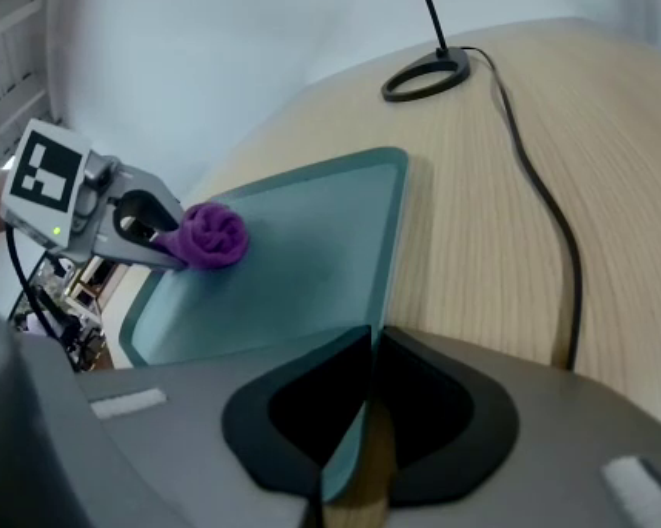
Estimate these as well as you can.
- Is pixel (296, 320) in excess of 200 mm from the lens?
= No.
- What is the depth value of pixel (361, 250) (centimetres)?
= 15.2
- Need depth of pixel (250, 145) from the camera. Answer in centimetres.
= 53.9
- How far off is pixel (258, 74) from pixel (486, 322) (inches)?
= 46.5
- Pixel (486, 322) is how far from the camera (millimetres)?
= 90
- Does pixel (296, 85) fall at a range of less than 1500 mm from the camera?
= Yes.
